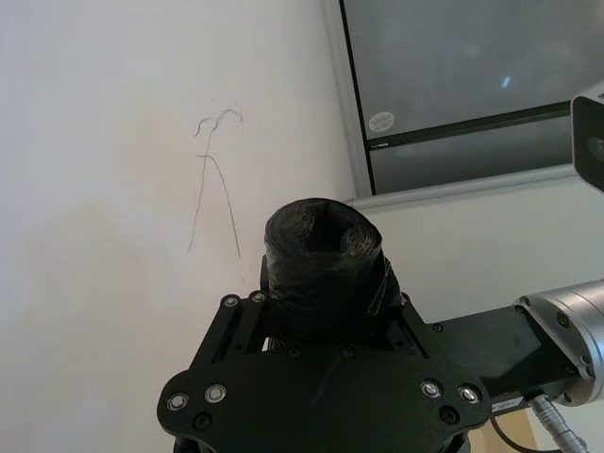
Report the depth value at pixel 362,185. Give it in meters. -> 1.171
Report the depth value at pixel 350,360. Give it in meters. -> 0.124
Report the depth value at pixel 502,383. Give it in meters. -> 0.156
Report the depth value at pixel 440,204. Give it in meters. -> 0.855
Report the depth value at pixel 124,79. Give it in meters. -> 0.267
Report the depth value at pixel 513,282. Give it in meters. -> 0.797
